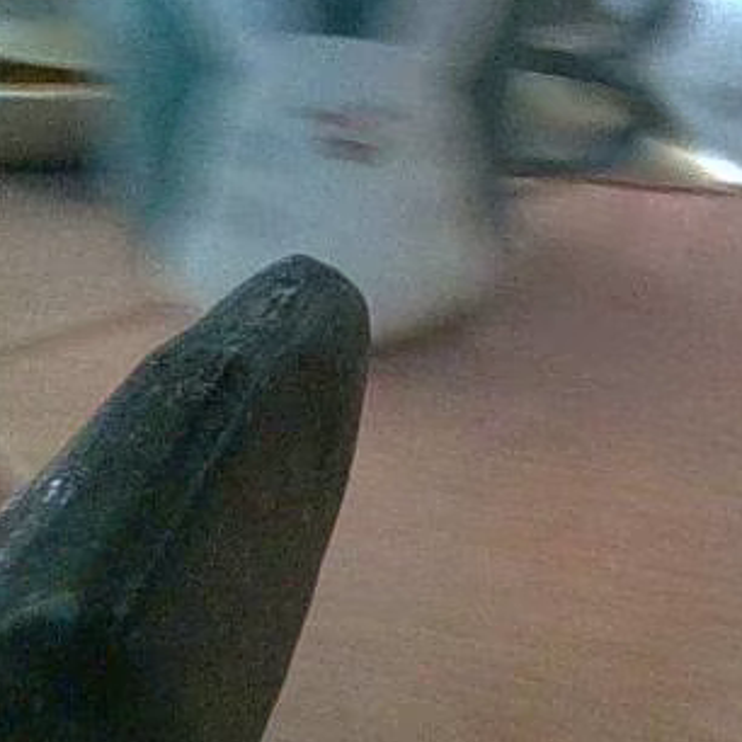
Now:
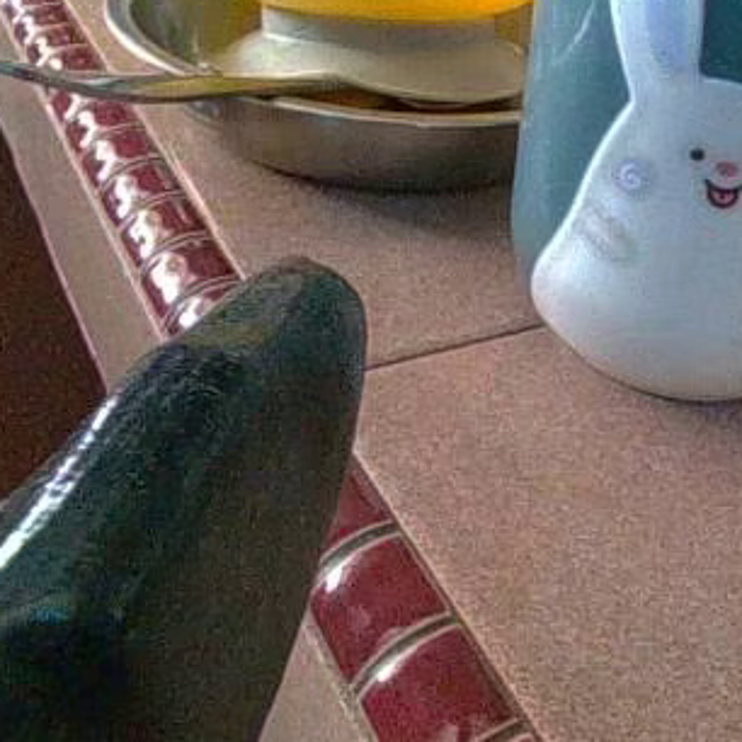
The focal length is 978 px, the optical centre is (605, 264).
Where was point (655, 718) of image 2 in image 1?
hidden
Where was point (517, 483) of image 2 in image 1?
hidden
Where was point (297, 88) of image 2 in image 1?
out of view
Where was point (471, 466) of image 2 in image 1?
hidden
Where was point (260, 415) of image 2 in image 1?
on the gripper
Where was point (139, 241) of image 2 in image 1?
out of view
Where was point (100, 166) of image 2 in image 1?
out of view
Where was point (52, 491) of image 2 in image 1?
on the gripper
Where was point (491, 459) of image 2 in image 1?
hidden
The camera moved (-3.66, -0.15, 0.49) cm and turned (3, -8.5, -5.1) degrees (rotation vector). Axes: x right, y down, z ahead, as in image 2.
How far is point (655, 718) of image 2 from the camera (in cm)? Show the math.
Match in image 1: hidden, so can't triangulate
Estimated depth ≈ 13.4 cm
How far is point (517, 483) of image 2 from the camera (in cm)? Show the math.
Match in image 1: hidden, so can't triangulate
Estimated depth ≈ 16.8 cm
